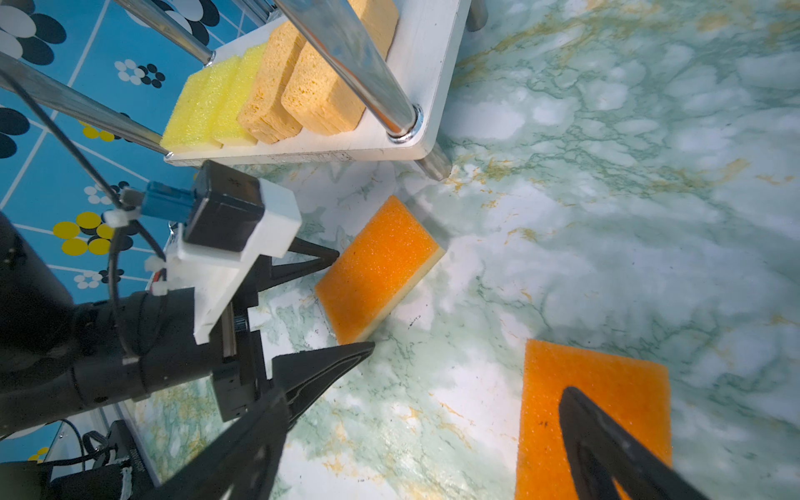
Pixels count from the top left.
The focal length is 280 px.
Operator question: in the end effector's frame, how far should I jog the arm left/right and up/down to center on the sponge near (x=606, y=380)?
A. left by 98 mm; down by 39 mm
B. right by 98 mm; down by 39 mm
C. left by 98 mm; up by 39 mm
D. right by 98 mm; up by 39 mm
B.
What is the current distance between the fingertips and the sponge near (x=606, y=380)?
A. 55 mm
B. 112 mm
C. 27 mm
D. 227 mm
B.
